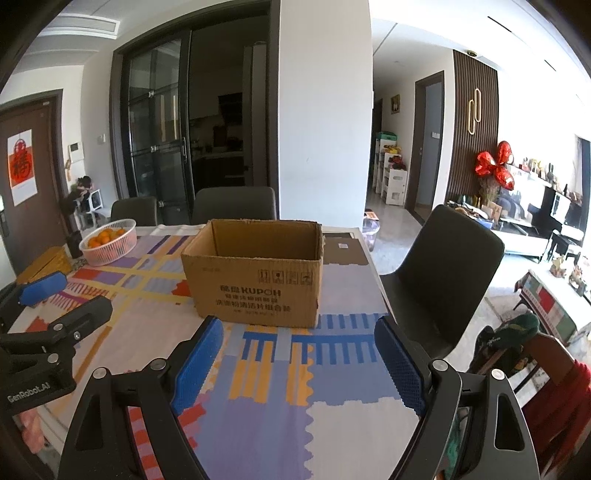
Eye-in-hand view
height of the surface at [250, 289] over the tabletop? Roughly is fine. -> Relative to the tabletop, the height of the surface at [250, 289] is 0.09 m.
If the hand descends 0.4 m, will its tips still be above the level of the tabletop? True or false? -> False
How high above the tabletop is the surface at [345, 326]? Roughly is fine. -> Relative to the tabletop, the height of the surface at [345, 326] is 0.00 m.
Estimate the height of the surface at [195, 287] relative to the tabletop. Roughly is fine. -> Relative to the tabletop, the height of the surface at [195, 287] is 0.09 m.
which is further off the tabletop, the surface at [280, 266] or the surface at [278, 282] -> The one that's higher is the surface at [280, 266].
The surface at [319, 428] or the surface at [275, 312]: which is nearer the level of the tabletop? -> Of the surface at [319, 428] and the surface at [275, 312], the surface at [319, 428] is lower.
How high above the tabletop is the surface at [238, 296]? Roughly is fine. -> The surface at [238, 296] is 0.07 m above the tabletop.
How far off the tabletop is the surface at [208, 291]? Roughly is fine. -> The surface at [208, 291] is 0.08 m above the tabletop.
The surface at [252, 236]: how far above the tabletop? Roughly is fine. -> Measured up from the tabletop, the surface at [252, 236] is at 0.12 m.
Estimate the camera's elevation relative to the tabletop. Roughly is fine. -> The lens's height over the tabletop is 0.32 m.
